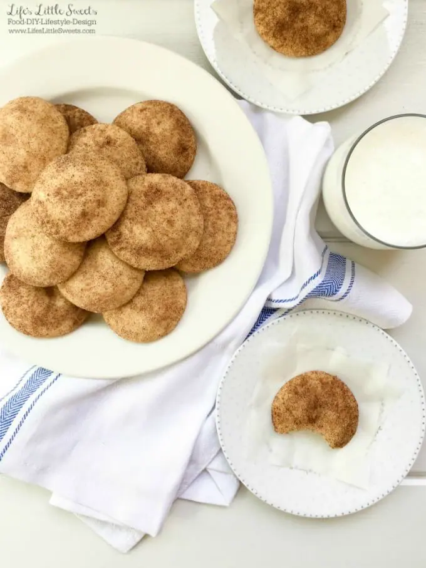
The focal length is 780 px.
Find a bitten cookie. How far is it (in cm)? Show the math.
Position in the image: (316, 407)
Edges: (275, 397), (358, 419)
Size in pixels = sqrt((358 - 275)**2 + (419 - 397)**2) = 86 px
Real size ~ 7.0 cm
Depth = focal length * real size / size in pixels = 780 * 7.0 / 86 = 63.5 cm
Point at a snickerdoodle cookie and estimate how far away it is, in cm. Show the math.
Position in the image: (157, 222)
Edges: (132, 265), (182, 181)
Size in pixels = sqrt((182 - 132)**2 + (265 - 181)**2) = 98 px
Real size ~ 7.2 cm
Depth = focal length * real size / size in pixels = 780 * 7.2 / 98 = 57.3 cm
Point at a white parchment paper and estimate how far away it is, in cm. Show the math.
Position in the image: (312, 443)
Edges: (248, 419), (400, 395)
Size in pixels = sqrt((400 - 248)**2 + (419 - 395)**2) = 154 px
Real size ~ 12.7 cm
Depth = focal length * real size / size in pixels = 780 * 12.7 / 154 = 64.3 cm
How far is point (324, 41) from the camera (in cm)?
61.6
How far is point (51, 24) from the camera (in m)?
0.639
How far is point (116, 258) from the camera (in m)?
0.584
